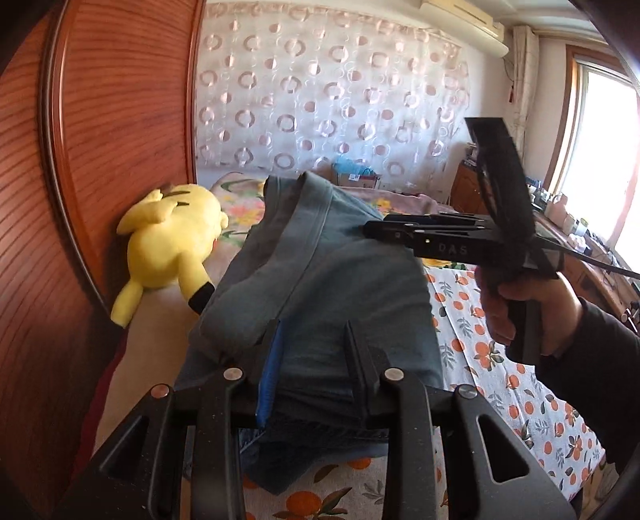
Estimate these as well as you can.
The photo places the spot at x=438, y=104 at a depth of 1.41 m.
The photo places the spot at x=331, y=129 at a depth of 1.56 m.
The photo places the spot at x=464, y=394 at a depth of 0.06 m.
The photo places the spot at x=361, y=131 at a depth of 1.58 m.
The photo places the spot at x=375, y=63 at a depth of 1.24 m.
The photo places the spot at x=481, y=316 at a depth of 0.29 m.
